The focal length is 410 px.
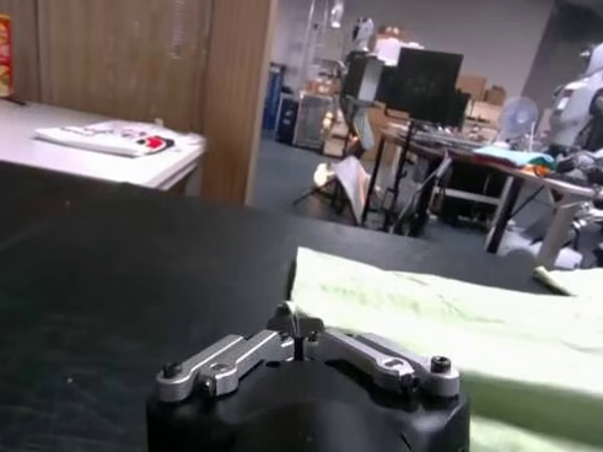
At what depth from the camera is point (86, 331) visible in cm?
25.9

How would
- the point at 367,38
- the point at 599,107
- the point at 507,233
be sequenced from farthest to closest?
the point at 367,38
the point at 507,233
the point at 599,107

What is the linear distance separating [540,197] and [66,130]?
3501 millimetres

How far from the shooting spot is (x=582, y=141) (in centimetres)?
259.7

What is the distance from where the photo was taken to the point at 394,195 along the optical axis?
7.595 ft

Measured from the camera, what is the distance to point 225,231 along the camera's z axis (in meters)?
0.47

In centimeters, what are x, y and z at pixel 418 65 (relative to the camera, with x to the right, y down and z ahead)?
(59.4, -81.9, 209.8)

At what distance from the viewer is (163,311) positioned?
29.9cm

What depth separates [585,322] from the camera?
0.41m

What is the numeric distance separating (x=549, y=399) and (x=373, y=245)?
0.934 feet

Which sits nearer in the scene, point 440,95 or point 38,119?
point 38,119

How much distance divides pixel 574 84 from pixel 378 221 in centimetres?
152.8

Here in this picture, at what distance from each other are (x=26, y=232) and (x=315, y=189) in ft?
11.01

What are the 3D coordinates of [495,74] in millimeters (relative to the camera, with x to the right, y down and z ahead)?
(3278, -2566, 7005)

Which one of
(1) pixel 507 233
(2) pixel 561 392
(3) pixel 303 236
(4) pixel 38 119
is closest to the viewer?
(2) pixel 561 392

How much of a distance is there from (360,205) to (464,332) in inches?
115.44

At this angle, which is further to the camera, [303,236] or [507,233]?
[507,233]

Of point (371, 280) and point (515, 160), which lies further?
point (515, 160)

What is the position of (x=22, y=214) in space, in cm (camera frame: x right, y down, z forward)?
(-29.2, -1.2, 40.3)

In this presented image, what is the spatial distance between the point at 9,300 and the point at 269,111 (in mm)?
7518

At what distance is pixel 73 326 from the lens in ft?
0.86

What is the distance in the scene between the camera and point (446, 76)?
2.04 meters

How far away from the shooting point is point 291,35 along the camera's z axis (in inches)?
280.56
